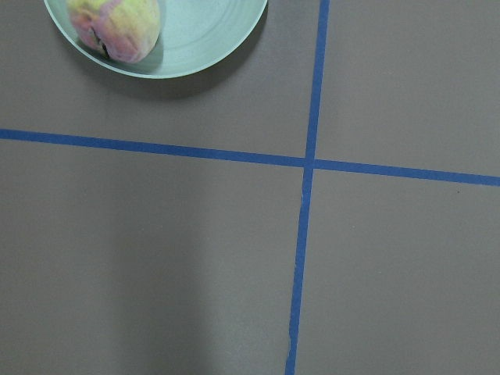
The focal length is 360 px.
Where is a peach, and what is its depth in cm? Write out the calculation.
Pixel: (116, 27)
Edges: (76, 32), (159, 32)
Size in the image = 159 − 76 = 83 px
Actual size ≈ 7.2 cm
Depth = focal length × actual size / size in the image = 360 × 7.2 / 83 = 31.2 cm
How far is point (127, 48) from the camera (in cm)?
32.5
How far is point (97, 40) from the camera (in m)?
0.325
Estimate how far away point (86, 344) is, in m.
0.378
